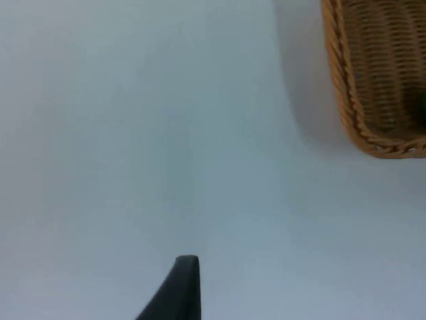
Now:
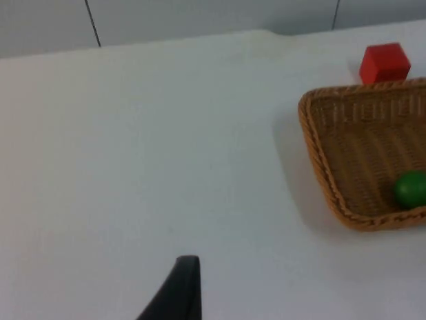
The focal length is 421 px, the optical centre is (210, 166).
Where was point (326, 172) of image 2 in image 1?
[345, 69]
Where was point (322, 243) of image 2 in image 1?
[317, 159]
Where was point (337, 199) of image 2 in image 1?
[354, 112]
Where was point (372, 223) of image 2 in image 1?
[395, 149]
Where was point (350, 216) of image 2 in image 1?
[367, 138]
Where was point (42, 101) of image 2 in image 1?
out of view
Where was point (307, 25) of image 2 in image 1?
out of view
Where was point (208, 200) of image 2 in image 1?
[175, 87]
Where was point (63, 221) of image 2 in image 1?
out of view
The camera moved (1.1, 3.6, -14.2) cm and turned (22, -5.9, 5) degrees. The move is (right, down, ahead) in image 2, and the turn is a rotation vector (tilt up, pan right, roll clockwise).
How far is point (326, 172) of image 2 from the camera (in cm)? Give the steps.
In image 1: (345, 69)
Lens distortion: small
Without the rotation = (345, 69) rotated by (-22, 5.9, -5) degrees = (390, 219)
Shift in x = 390 - 326 = 64 px
Pixels from centre = 390 - 210 = 180 px
Depth = (focal length * move right - pixels from centre * move ahead) / shift = (421 * 1.1 - 180 * (-14.2)) / 64 = (463.1 - (-2556)) / 64 = 3019.1 / 64 = 47.2 cm
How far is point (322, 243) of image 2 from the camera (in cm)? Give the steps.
In image 1: (317, 159)
Lens distortion: small
Without the rotation = (317, 159) rotated by (-22, 5.9, -5) degrees = (381, 318)
Shift in y = 318 - 243 = 75 px
Pixels from centre = 318 - 166 = 152 px
Depth = (focal length * move down - pixels from centre * move ahead) / shift = (421 * 3.6 - 152 * (-14.2)) / 75 = (1515.6 - (-2158.4)) / 75 = 3674 / 75 = 49.0 cm
